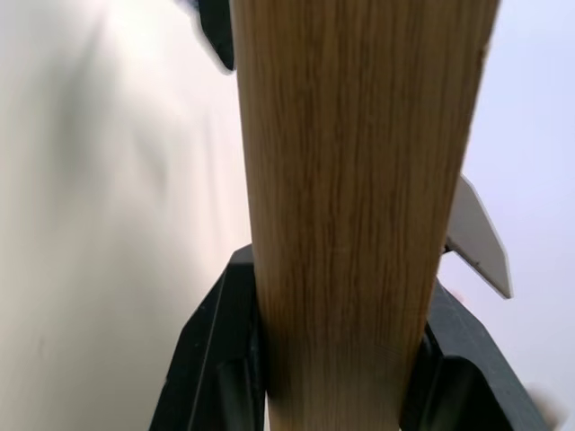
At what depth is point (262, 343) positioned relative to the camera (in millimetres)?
66

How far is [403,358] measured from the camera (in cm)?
6.1

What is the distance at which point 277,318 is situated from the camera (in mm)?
60

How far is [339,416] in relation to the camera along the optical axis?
0.229 feet

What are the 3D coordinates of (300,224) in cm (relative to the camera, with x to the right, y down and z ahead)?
(0.3, 0.1, 5.3)

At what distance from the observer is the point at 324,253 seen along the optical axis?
5.3 centimetres

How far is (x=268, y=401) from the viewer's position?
0.074m

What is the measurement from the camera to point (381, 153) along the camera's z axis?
0.162 feet

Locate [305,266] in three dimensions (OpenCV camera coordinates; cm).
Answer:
(0.3, 0.8, 5.4)

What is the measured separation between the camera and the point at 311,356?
0.062 metres

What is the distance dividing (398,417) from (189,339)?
43mm

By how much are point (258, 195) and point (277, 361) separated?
0.032 meters

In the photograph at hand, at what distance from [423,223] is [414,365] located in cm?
2.7

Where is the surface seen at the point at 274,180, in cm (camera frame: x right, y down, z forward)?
(-0.1, -0.5, 5.2)

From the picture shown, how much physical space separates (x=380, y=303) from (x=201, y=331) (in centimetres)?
3.1

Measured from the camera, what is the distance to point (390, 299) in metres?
0.056
